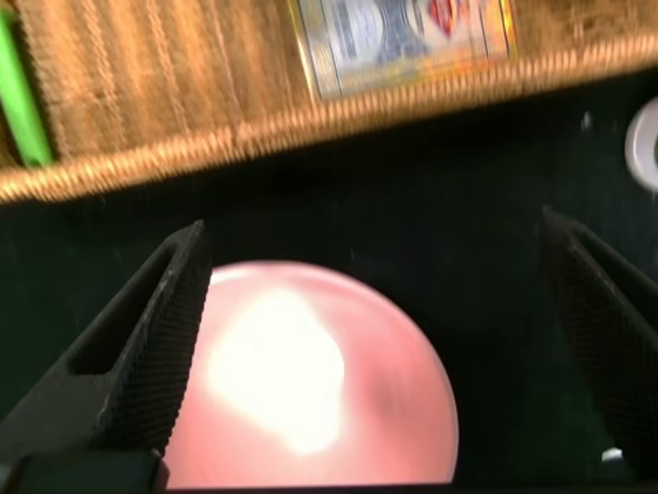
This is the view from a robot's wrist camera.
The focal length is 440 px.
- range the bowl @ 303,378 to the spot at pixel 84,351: 176 millimetres
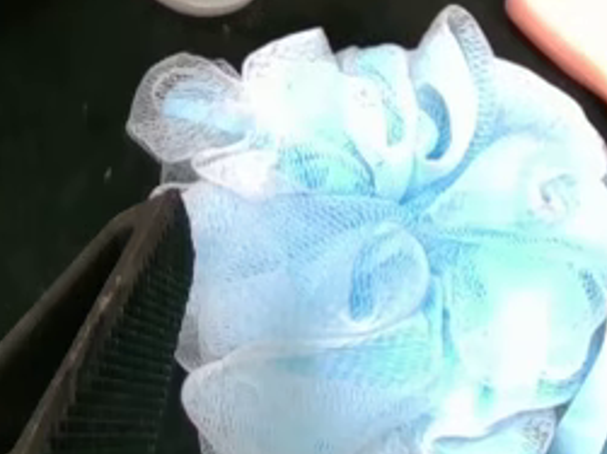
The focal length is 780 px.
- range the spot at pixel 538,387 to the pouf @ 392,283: 50 millimetres
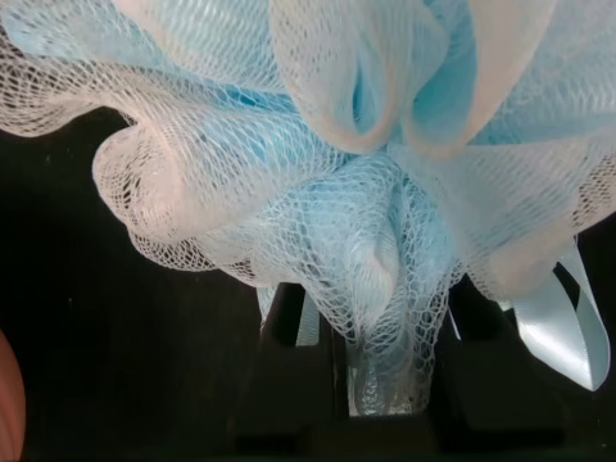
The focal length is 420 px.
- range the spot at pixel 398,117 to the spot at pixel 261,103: 27 millimetres
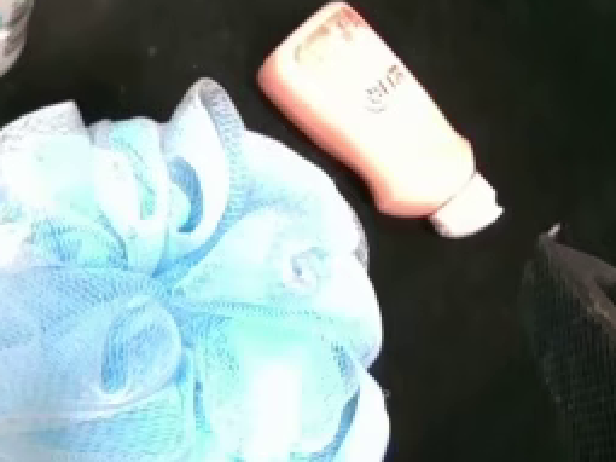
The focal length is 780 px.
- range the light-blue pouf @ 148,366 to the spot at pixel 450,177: 197 millimetres
